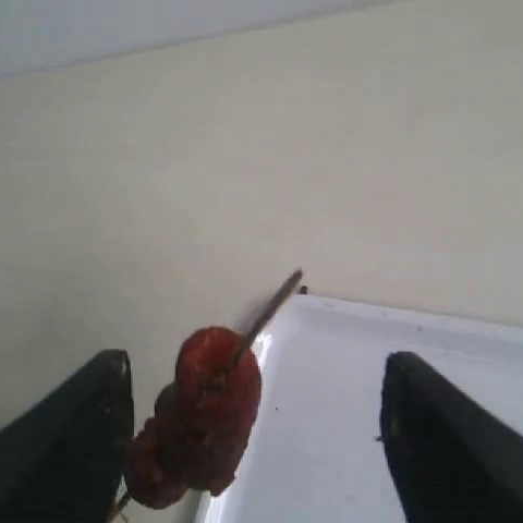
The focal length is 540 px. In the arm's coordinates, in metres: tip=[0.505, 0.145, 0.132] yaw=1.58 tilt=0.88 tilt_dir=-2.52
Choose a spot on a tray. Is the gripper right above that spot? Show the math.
Tray: pixel (313, 467)
Going straight down, the gripper lands at: (449, 407)
Offset right in the image ≈ -0.068 m
Offset up in the image ≈ -0.028 m
Image right, in the arm's axes = (cos(yaw), sin(yaw)) = (cos(1.58), sin(1.58)) = (-0.009, 1.000)
Image up, in the arm's axes = (-sin(yaw), cos(yaw)) = (-1.000, -0.009)
Move = offset right × image right + offset up × image up = -0.068 × (-0.009, 1.000) + (-0.028) × (-1.000, -0.009) = (0.029, -0.068) m
New position = tip + move = (0.505, 0.145) + (0.029, -0.068) = (0.534, 0.077) m
Length of the move = √(0.029² + (-0.068)²) = 0.074 m
Lined up (within 0.02 m)? 0.074 ≥ 0.02, so no
